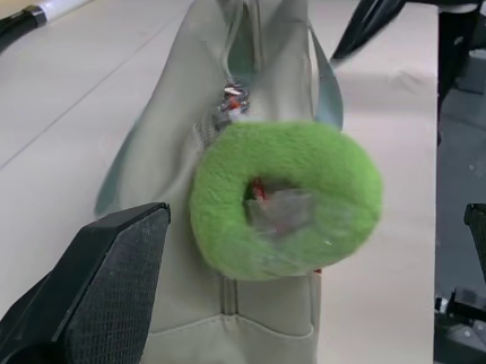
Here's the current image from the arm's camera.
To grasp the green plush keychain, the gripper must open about 2.6 in.
